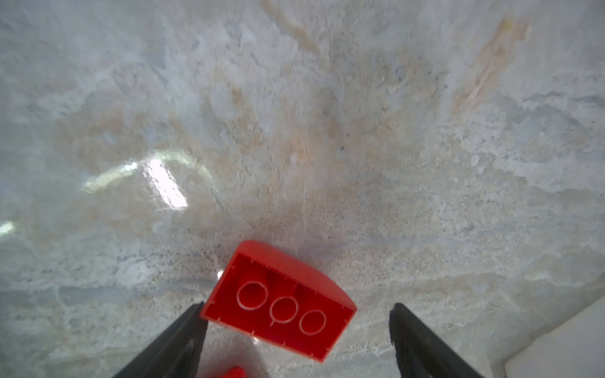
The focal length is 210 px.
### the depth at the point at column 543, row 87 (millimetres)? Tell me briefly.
Looks like 120 mm.

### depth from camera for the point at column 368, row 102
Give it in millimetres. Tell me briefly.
It's 103 mm away.

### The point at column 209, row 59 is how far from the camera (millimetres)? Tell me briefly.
It's 87 mm away.

